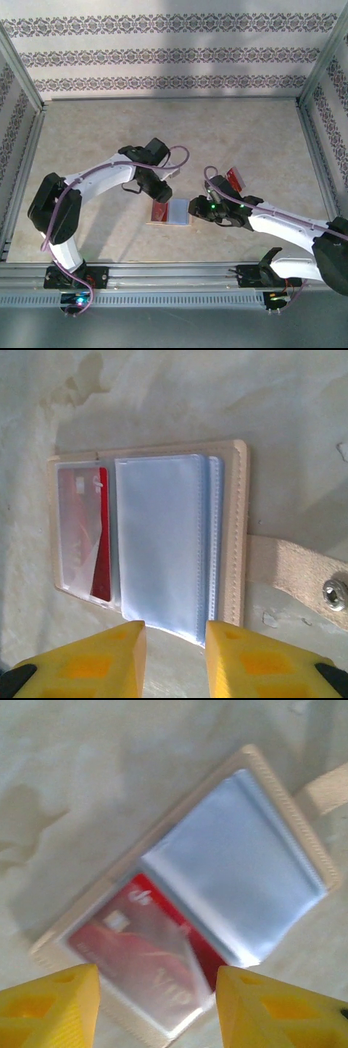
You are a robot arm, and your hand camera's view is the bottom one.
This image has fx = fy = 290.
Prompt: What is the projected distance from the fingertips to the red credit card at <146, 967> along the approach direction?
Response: 52 mm

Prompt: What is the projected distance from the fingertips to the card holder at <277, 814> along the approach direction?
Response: 91 mm

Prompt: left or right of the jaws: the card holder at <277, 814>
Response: right

